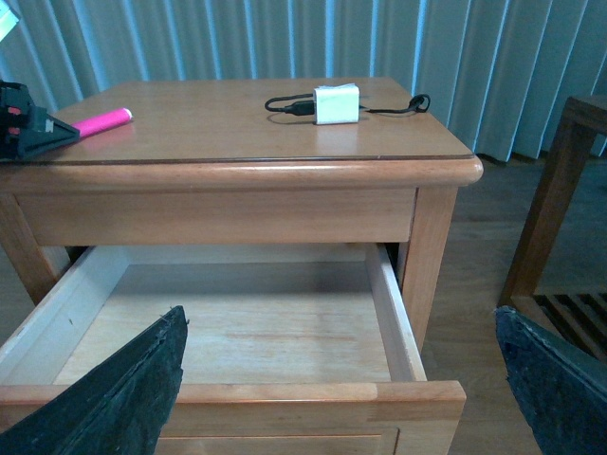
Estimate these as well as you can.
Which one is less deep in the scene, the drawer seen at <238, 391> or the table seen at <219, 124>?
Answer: The drawer.
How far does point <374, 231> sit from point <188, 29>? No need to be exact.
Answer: ~49 inches.
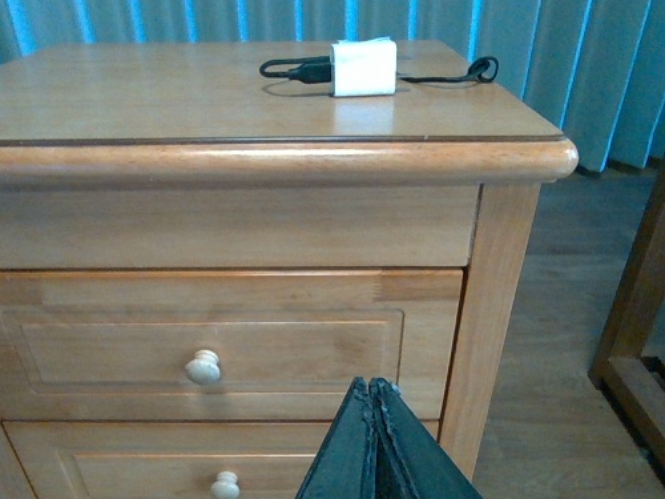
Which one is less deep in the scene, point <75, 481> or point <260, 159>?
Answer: Point <260, 159>.
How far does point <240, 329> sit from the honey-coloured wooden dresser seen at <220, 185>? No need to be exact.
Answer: ~4 inches.
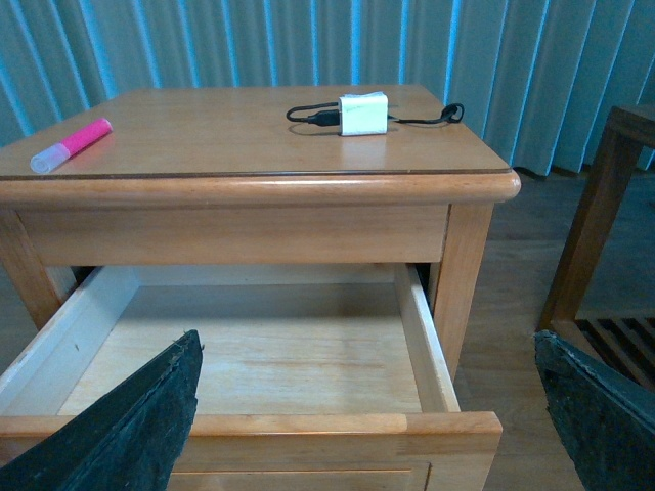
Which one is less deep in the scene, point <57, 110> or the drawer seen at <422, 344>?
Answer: The drawer seen at <422, 344>.
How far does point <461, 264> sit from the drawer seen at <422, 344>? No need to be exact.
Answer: ~3 inches.
